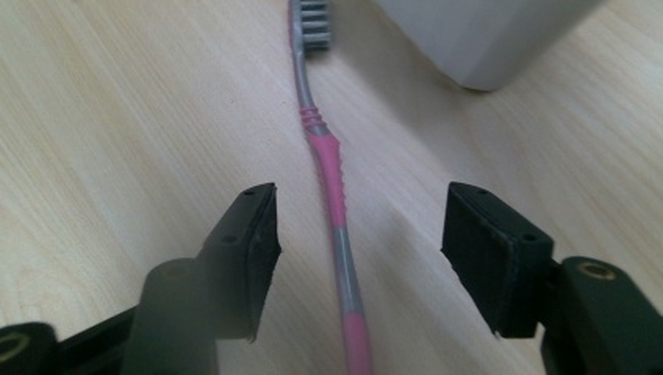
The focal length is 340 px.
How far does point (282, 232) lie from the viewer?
0.142 m

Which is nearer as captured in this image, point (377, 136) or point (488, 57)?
point (488, 57)

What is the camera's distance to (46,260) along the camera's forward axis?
0.459ft

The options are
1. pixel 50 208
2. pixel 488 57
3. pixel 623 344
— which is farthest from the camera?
pixel 50 208

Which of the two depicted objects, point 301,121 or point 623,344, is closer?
point 623,344

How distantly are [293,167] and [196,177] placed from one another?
4.2 centimetres

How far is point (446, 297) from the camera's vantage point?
136mm

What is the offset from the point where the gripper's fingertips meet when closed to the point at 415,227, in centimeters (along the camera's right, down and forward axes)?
(2.6, 1.0, 3.0)

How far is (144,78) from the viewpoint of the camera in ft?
0.512

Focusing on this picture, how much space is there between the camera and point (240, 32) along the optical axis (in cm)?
16.0

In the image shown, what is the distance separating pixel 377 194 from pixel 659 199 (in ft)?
0.390

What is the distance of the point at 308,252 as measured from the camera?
5.50 inches

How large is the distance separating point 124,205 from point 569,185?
0.191 m

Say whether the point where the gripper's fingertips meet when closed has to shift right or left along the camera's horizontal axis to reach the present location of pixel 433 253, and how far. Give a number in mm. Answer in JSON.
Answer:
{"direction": "right", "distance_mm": 34}

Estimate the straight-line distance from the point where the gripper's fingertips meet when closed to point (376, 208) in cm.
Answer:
3.3

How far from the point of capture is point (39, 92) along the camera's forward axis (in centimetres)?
15.5

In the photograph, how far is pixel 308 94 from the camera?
15.1 cm

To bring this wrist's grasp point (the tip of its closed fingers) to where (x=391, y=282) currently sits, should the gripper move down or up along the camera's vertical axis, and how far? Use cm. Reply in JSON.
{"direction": "down", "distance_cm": 3.2}

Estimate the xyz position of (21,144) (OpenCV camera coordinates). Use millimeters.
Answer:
(-137, -19, 150)

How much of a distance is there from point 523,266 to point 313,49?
0.128 m

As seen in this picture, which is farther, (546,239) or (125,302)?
(125,302)

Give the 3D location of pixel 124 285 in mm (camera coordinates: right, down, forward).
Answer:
(-84, 40, 138)

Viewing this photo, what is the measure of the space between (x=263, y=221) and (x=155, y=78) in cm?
11.3

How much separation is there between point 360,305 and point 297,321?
2.5cm

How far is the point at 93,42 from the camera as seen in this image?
0.526ft

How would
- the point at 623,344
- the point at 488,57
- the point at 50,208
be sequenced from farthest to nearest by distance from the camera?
1. the point at 50,208
2. the point at 488,57
3. the point at 623,344

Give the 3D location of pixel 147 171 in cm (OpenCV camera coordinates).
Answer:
(-8.0, -0.7, 14.7)
